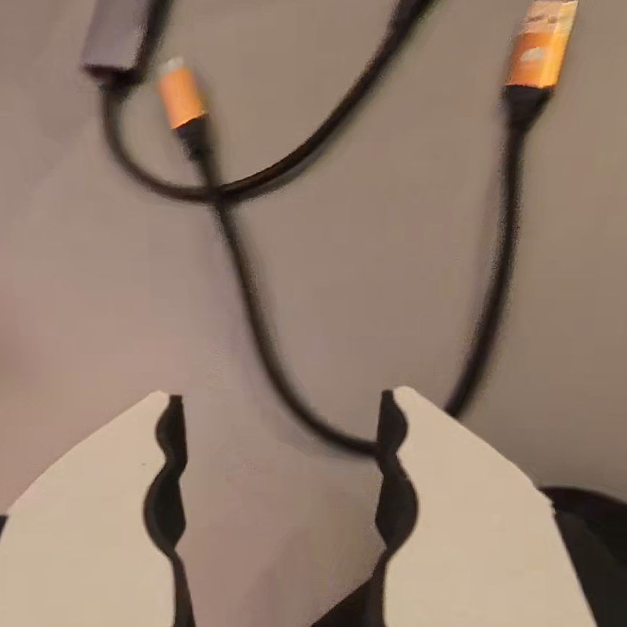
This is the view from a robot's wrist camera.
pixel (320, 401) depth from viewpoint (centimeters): 19.5
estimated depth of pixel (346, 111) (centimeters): 22.0
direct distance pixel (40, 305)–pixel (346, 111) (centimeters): 12.8
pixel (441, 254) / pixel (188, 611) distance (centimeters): 15.7
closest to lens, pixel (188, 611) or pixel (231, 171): pixel (188, 611)
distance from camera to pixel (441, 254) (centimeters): 20.5
